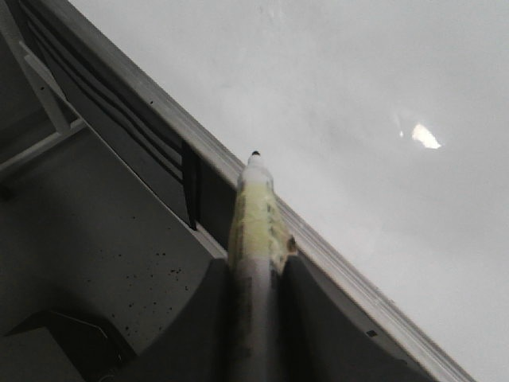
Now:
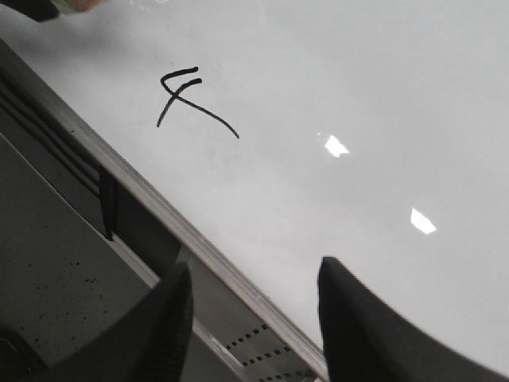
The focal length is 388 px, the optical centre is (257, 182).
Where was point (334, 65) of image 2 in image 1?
out of view
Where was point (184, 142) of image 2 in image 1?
[278, 105]
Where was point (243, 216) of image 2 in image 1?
[356, 196]
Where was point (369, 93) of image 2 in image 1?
out of view
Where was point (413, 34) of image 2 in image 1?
out of view
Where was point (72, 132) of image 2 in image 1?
[151, 103]
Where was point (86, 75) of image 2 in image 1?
[164, 35]
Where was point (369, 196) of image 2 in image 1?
out of view
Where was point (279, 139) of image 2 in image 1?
[408, 89]
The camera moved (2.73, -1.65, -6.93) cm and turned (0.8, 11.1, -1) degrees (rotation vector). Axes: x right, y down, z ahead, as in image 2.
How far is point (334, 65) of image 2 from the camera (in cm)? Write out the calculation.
In image 1: out of view, so can't triangulate
Estimated depth ≈ 30.0 cm
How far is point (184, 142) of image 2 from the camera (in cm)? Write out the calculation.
In image 1: (278, 105)
Lens distortion: small
Without the rotation = (278, 105) rotated by (-0.8, -11.1, 1) degrees = (204, 110)
Disparity in y = 110 - 142 = -32 px
Pixels from centre = 110 - 182 = -72 px
Depth = (focal length · move down - pixels from centre · move ahead) / disparity = (388 · (-1.65) - (-72) · (-6.93)) / (-32) = (-640.2 - 498.96) / (-32) = -1139.16 / (-32) = 35.6 cm
